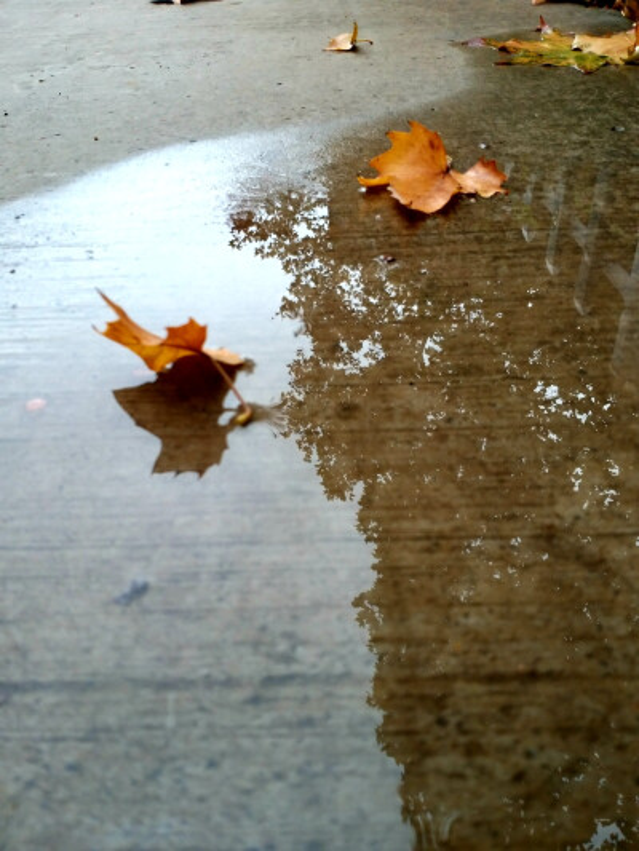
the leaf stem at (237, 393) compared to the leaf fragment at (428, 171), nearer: leaf stem
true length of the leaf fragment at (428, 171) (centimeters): 11.0
